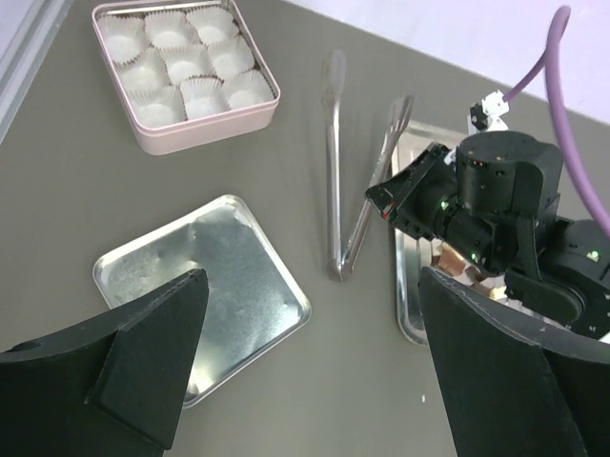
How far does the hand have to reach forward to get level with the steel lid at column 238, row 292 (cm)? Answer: 14.2 cm
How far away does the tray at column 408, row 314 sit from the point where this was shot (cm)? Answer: 49.3 cm
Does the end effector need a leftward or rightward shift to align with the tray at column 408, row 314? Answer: right
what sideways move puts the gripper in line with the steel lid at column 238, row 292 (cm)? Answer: left: 8.6 cm
